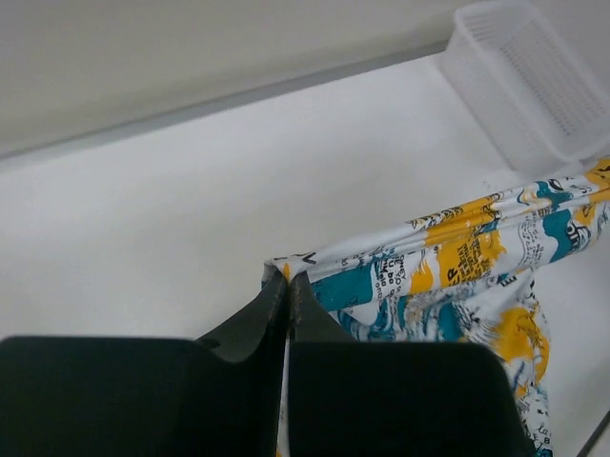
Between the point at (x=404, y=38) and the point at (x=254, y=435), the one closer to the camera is the point at (x=254, y=435).
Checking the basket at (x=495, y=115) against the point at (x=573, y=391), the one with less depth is the point at (x=573, y=391).
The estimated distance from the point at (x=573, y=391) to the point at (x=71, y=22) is 81.2 cm.
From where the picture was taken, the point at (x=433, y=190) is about 64.2 cm away.
